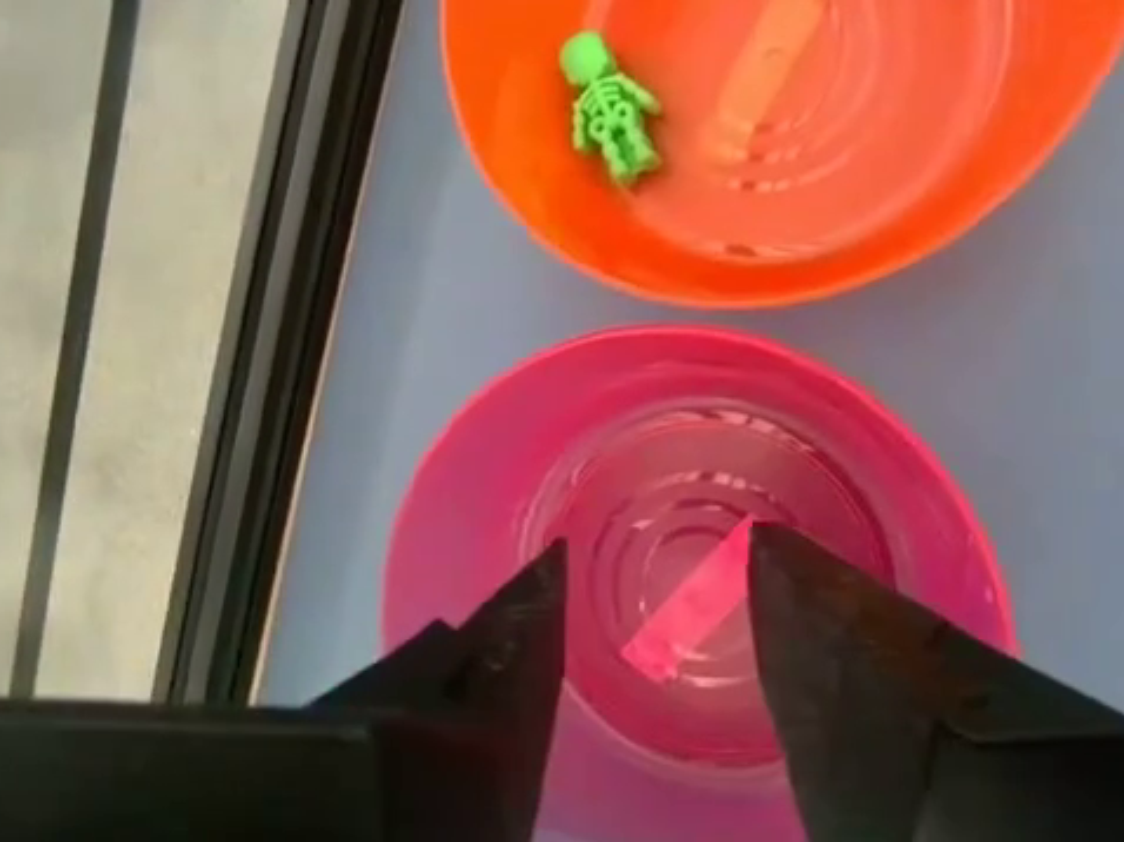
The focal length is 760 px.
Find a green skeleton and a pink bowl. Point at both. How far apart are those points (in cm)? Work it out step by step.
Green skeleton: at (614, 102), depth ~ 16.9 cm
Pink bowl: at (666, 433), depth ~ 17.2 cm
Gap in the image plane ~ 7.5 cm
Depth gap = 17.2 - 16.9 = 0.3 cm
Straight-line distance = sqrt(gap in the image plane**2 + depth gap**2) = sqrt(7.5**2 + 0.3**2) = 7.5 cm
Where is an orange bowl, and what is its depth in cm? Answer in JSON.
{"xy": [918, 97], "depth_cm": 15.4}
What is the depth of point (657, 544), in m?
0.180
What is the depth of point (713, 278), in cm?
15.3
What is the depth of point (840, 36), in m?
0.160
